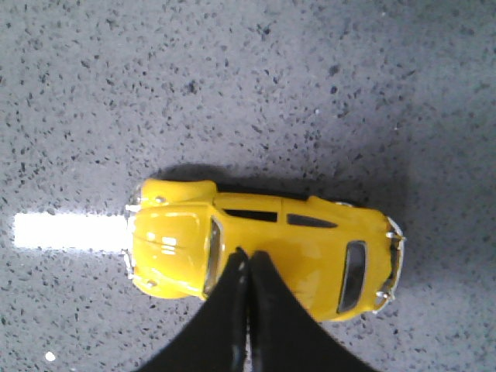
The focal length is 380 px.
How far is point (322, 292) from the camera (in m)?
0.13
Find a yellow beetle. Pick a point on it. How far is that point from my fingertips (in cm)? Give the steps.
Where the fingertips would meet: at (253, 281), depth ≈ 11.7 cm
Yellow beetle: at (336, 252), depth ≈ 13.2 cm
Forward = object depth - fingertip depth = 13.2 - 11.7 = 1.5 cm
Right of the fingertips ≈ 2.9 cm
Down from the fingertips ≈ -0.6 cm
Total distance = √(forward² + right² + down²) = √(1.5² + 2.9² + (-0.6)²) = 3.3 cm
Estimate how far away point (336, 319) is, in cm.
13.8
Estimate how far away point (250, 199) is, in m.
0.14
